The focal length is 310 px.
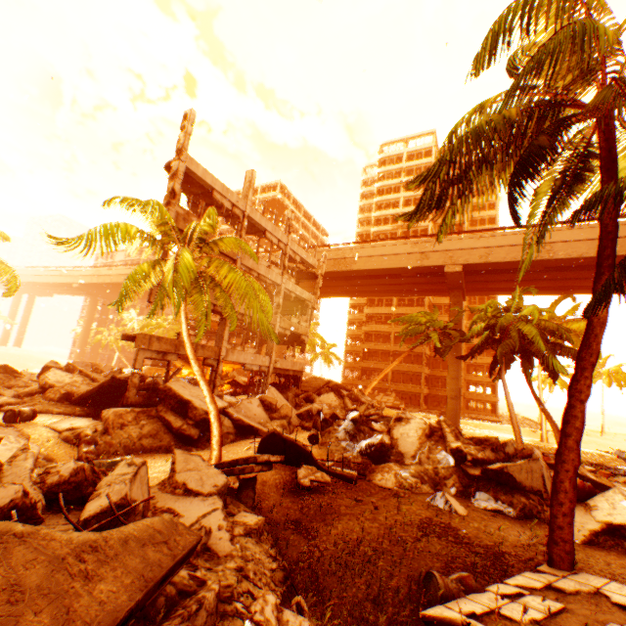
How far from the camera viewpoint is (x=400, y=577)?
20.8 feet

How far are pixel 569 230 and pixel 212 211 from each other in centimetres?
3171

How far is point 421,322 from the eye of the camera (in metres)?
27.0

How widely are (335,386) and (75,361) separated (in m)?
22.2

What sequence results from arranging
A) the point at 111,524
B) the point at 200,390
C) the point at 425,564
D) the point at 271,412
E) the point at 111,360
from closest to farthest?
the point at 111,524, the point at 425,564, the point at 200,390, the point at 271,412, the point at 111,360

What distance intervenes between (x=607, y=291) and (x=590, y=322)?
1.35m

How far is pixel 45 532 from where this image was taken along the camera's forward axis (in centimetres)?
338

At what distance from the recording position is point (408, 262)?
111 feet

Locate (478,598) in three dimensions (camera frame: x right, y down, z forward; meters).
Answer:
(2.87, 4.93, 5.41)

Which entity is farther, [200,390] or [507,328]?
[507,328]

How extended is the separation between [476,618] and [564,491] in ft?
11.0

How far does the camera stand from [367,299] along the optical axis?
53719 mm

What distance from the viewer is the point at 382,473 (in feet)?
38.0

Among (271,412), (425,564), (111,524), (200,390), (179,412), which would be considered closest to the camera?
(111,524)

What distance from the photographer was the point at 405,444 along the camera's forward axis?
13.7 metres

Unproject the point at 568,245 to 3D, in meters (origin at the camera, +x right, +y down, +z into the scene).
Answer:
(22.41, -5.87, 27.42)

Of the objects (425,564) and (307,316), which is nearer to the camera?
(425,564)

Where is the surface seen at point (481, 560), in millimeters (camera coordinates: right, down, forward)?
(3820, 5613, 7086)

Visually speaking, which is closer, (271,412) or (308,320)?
(271,412)

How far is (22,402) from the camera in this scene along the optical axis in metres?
13.5

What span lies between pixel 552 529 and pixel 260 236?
21384mm

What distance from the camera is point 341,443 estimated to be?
47.1 ft

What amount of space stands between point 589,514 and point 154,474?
12731mm
